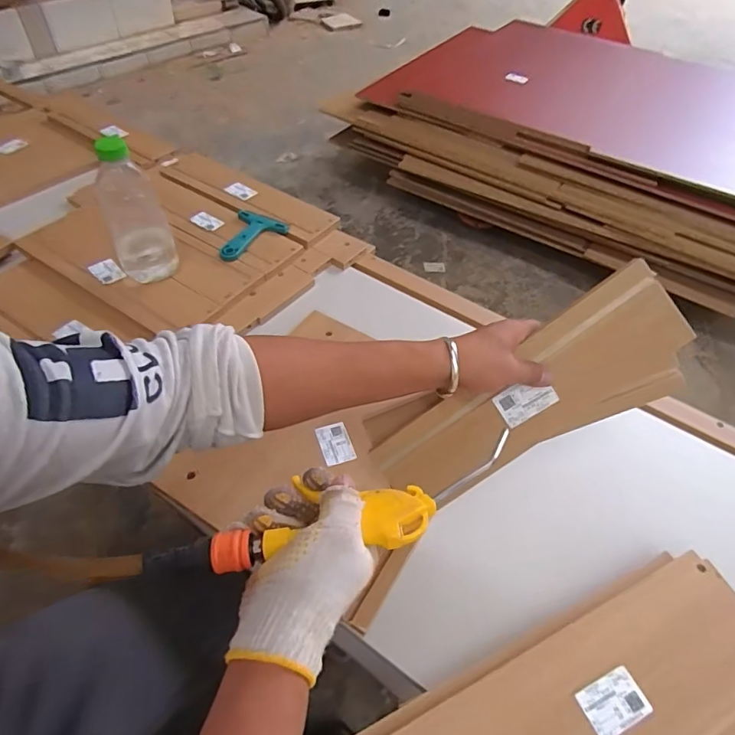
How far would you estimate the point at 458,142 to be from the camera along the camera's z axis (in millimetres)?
1321

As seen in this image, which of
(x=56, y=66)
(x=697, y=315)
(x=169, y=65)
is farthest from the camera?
(x=169, y=65)

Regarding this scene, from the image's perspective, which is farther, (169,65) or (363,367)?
(169,65)

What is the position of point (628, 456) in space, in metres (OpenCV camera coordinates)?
(0.371, 0.127, 0.710)

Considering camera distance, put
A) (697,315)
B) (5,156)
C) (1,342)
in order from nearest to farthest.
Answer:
(1,342)
(5,156)
(697,315)

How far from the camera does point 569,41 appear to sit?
1.656 meters

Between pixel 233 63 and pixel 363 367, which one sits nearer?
pixel 363 367

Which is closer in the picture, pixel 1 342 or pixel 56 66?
pixel 1 342

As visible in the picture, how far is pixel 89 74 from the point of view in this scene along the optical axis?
6.292ft

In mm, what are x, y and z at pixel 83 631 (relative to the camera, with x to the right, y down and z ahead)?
(-322, 299, 565)

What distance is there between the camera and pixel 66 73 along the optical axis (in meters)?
1.853

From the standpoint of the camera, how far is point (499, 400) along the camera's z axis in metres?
0.537

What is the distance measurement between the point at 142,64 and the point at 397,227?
1.383 m

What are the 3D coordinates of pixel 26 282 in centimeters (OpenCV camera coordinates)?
(-55.7, -13.9, 81.5)

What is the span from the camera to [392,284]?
3.005 feet

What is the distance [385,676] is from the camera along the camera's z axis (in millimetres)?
630

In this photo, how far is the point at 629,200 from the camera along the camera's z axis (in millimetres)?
1177

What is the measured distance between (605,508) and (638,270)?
0.342 m

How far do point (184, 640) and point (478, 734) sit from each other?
349mm

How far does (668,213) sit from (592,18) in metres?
1.328

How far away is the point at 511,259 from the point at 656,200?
1.306 ft

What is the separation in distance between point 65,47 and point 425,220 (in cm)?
148.7

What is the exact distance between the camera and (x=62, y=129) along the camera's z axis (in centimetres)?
111.0
